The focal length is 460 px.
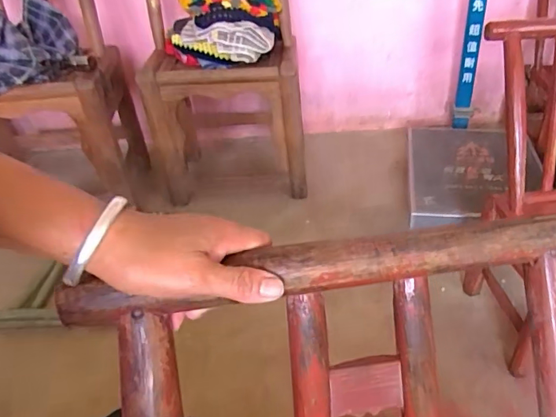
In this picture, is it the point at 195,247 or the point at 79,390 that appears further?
the point at 79,390

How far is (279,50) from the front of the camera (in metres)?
1.396

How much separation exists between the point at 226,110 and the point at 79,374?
102.6 centimetres

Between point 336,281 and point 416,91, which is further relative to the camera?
point 416,91

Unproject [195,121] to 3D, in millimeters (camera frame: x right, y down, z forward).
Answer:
(-294, -333, 1823)

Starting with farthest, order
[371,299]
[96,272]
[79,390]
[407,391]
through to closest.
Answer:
1. [371,299]
2. [79,390]
3. [407,391]
4. [96,272]

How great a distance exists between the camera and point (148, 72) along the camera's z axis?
127.6 centimetres

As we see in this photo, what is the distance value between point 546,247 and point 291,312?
0.212 meters

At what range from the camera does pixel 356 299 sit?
1160mm

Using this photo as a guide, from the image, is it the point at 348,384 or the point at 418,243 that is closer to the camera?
the point at 418,243

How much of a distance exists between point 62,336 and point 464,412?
0.900 m

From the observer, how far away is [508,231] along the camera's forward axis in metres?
0.340

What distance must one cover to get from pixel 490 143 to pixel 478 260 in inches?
50.02

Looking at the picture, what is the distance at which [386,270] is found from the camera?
341 mm

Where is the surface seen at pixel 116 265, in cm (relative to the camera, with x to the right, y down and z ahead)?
(-9.5, 3.5, 30.4)

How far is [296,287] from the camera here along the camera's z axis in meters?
0.340

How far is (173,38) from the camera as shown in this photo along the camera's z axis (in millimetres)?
1319

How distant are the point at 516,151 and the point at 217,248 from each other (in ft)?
2.443

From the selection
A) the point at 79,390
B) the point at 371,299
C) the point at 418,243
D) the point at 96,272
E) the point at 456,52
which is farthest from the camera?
the point at 456,52

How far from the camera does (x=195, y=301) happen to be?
34.1cm

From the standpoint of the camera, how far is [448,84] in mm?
1701

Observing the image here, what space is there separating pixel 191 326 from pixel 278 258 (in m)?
0.921

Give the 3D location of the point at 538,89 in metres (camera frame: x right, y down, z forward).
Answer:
(0.946, -0.434, 1.506)
